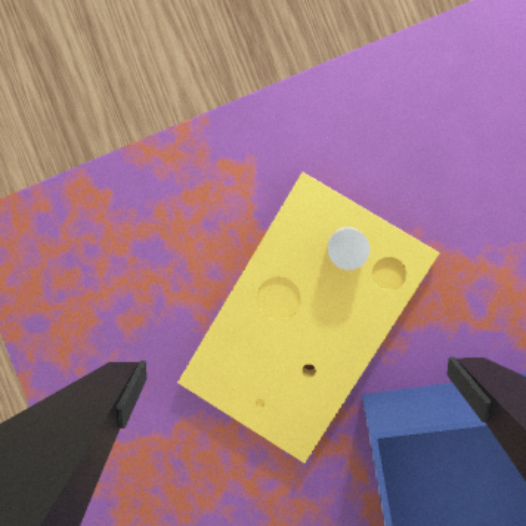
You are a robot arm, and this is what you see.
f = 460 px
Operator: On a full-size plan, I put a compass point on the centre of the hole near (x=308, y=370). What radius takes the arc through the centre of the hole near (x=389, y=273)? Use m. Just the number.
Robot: 0.093
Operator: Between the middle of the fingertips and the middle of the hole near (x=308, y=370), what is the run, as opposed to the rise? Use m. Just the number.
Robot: 0.081
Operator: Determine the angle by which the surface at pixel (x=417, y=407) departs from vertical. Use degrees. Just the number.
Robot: 0
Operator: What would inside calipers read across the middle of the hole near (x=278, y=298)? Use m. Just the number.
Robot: 0.033
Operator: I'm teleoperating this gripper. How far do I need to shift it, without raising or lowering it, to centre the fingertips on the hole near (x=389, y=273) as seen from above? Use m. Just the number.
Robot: 0.054
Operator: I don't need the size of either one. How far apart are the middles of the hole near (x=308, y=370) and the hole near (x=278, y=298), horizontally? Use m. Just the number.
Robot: 0.058
